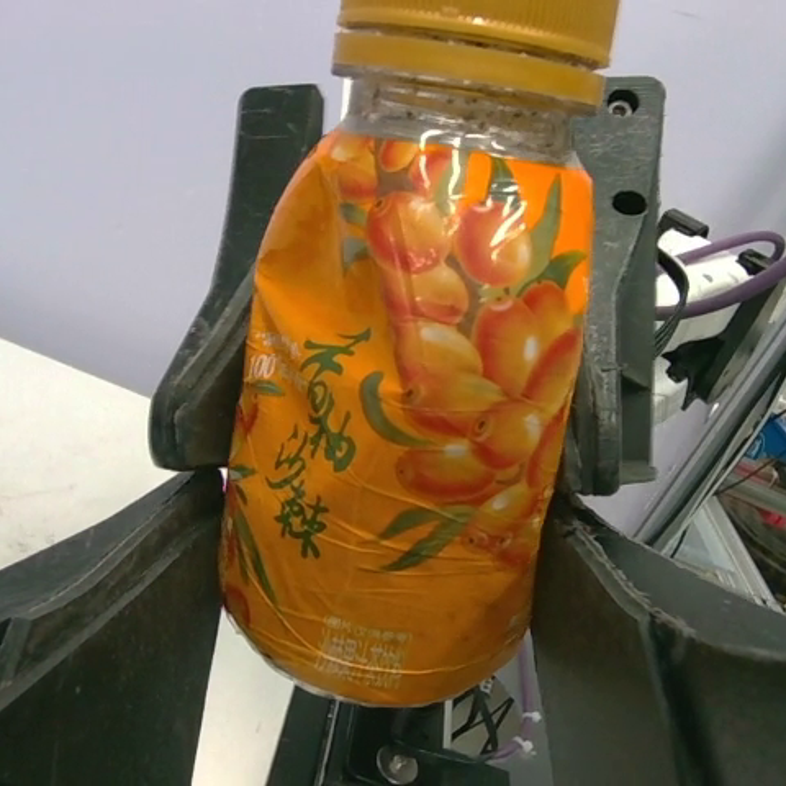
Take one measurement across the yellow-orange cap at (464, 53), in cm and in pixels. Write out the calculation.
True size ≈ 3.6 cm
Edge pixels: (334, 53), (609, 53)
Size in the image = 609 − 334 = 275 px
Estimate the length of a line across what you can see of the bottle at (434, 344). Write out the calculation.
True size ≈ 4.7 cm
Edge pixels: (251, 320), (579, 364)
Size in the image = √((579 − 251)² + (364 − 320)²) = 331 px
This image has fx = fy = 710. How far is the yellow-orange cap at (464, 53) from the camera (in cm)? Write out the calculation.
Distance from the camera = focal length × true size / size in the image = 710 × 3.6 / 275 = 9.3 cm
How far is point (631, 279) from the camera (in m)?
0.170
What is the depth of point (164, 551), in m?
0.106
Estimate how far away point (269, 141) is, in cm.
17.7
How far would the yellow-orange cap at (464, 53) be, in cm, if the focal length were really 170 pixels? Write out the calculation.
Distance from the camera = focal length × true size / size in the image = 170 × 3.6 / 275 = 2.2 cm
